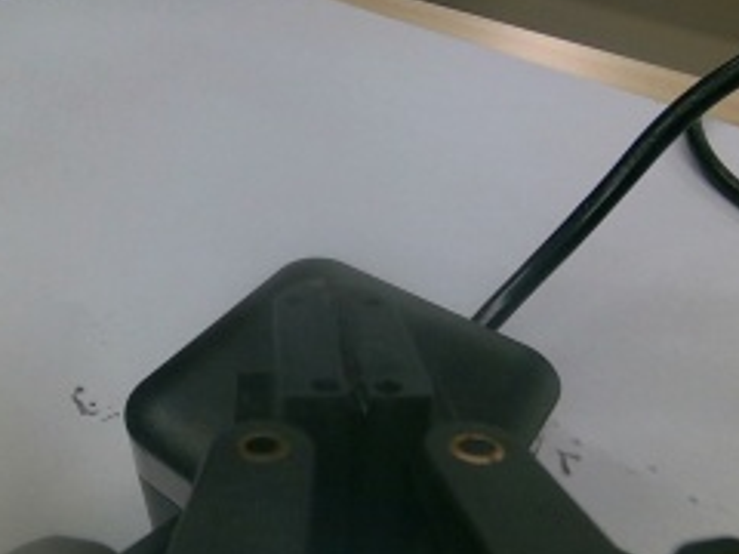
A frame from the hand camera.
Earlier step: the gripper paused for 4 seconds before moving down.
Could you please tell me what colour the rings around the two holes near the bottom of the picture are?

The rings are a brassy gold colour.

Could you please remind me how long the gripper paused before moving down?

It paused for 4 seconds.

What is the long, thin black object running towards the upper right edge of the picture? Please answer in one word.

Cable

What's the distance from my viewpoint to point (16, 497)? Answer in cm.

15.2

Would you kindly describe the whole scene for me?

A dark, boxy object with rounded corners sits on a pale surface that has a few dark marks on it. Dark gripper parts reach in from the bottom of the picture. A light wood-coloured edge runs along the top right.

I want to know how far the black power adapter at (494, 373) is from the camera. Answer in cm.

10.2

